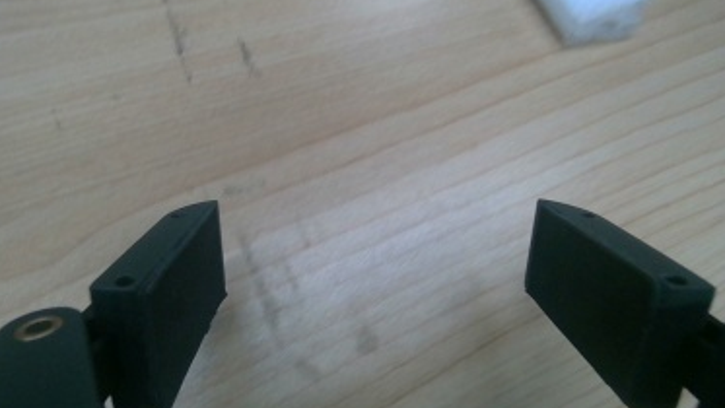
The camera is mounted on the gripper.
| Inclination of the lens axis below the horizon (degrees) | 66 |
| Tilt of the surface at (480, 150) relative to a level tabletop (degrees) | 0 |
